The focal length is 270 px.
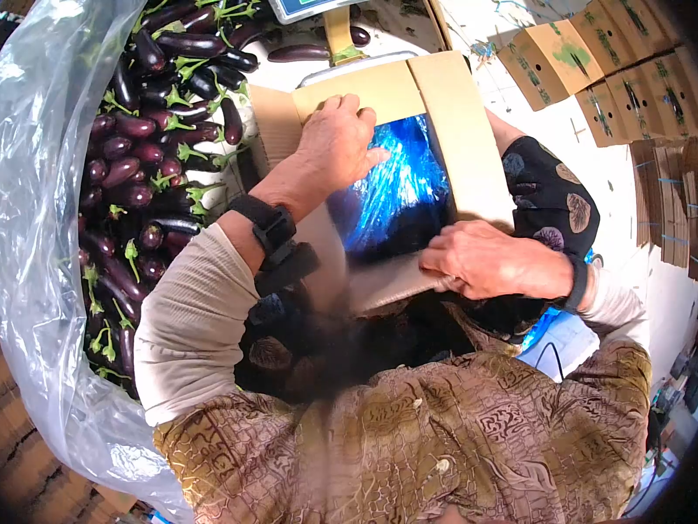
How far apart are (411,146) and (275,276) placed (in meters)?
0.272

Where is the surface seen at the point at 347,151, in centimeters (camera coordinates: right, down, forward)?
(-0.1, -11.1, 25.2)

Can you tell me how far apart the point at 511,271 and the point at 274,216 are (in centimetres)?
22.8

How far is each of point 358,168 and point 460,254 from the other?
0.139 m

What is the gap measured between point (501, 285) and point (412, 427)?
16.4 centimetres

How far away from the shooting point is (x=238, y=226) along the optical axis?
0.205 meters

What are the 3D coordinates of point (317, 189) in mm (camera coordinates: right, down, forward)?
(-28, -66, 236)

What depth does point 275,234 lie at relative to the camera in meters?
0.219

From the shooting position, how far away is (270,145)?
0.925 feet

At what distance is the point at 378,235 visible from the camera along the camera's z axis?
1.375ft

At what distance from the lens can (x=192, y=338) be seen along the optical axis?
173mm

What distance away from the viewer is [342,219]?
0.392 m

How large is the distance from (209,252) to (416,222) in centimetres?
31.7

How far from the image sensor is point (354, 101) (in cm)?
28.0

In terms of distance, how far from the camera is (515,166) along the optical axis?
0.398 metres

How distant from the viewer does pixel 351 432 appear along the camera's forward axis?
0.801ft

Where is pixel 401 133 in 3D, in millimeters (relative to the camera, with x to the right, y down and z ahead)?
(80, -186, 356)
